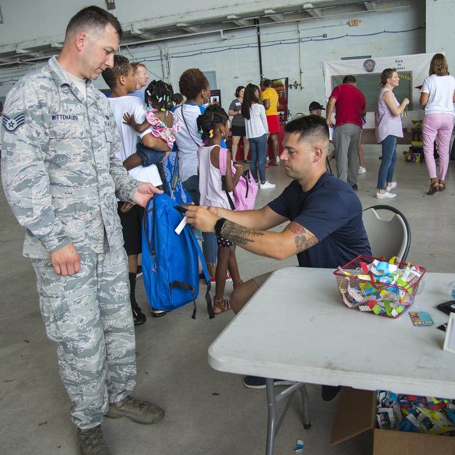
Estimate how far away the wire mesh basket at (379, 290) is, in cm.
133.0
